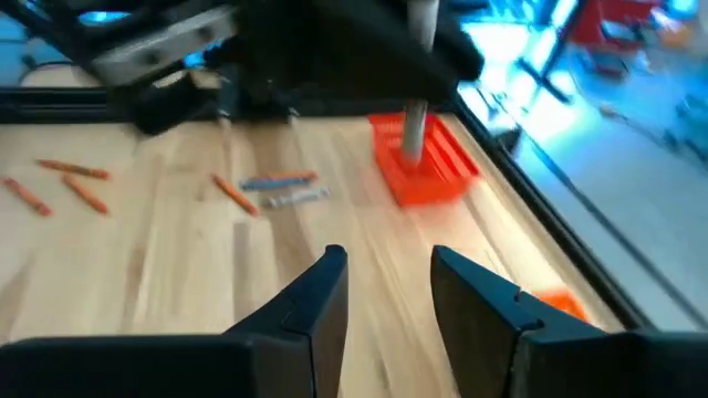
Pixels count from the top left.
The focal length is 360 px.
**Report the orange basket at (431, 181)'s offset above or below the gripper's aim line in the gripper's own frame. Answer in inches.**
Move 3.3 inches down.

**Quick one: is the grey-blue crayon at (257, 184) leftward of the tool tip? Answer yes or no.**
yes

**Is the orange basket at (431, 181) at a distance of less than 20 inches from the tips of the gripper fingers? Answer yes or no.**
yes

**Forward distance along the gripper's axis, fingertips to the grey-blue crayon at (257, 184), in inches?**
Something like 14.0 inches.

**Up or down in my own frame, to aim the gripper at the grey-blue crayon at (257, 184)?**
Move down.

